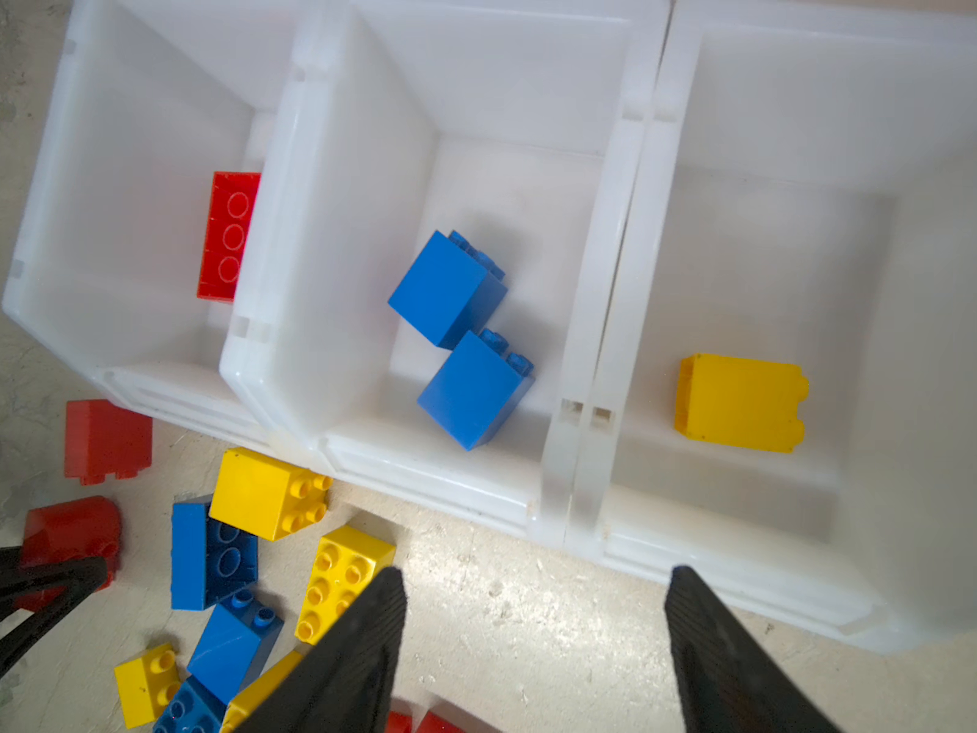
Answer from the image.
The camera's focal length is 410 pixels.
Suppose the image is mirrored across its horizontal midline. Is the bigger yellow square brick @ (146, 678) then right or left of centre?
left
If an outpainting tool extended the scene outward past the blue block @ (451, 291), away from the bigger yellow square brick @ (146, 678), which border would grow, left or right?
right
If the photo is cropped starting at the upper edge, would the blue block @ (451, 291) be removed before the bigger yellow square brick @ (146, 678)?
yes
